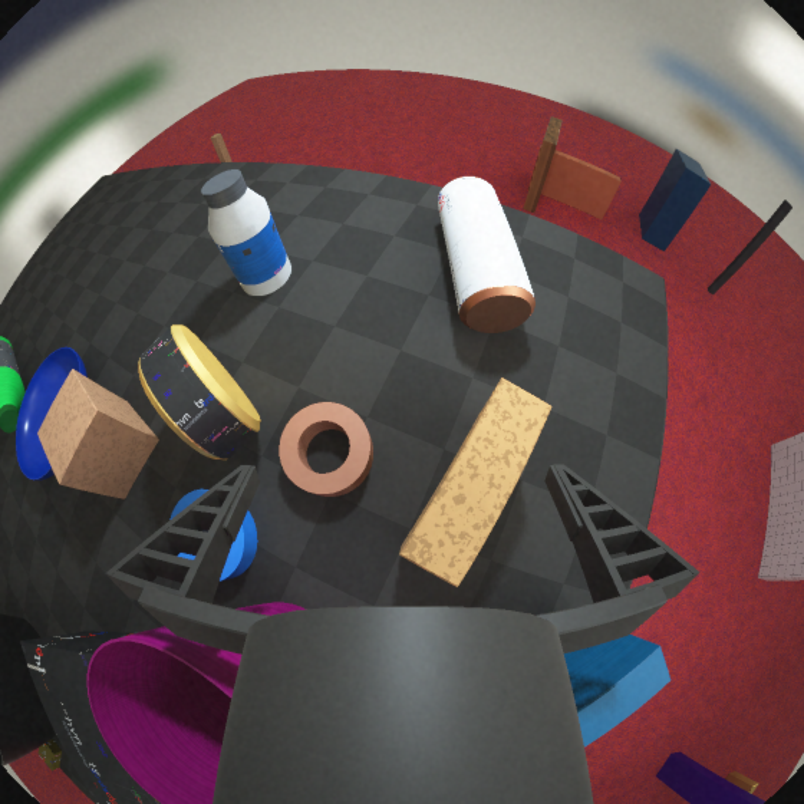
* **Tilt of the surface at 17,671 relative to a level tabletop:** 82 degrees
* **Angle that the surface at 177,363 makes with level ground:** 13 degrees
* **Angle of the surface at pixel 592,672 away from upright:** 0 degrees
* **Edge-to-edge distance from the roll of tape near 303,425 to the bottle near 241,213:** 120 millimeters
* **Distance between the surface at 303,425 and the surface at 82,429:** 152 millimeters
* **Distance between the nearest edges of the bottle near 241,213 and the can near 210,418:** 66 millimeters
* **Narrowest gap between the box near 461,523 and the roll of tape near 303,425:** 41 millimeters
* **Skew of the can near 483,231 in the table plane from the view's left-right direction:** 87 degrees
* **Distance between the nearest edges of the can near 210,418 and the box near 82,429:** 45 millimeters
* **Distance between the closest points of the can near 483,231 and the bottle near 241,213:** 130 millimeters
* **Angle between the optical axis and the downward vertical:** 20 degrees
